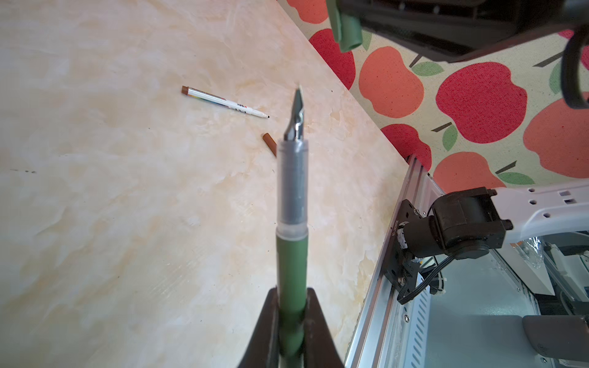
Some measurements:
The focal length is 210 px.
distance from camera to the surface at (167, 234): 207 mm
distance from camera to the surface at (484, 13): 90 mm
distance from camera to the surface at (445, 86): 506 mm
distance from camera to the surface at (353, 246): 332 mm
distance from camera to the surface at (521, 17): 86 mm
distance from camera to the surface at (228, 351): 193 mm
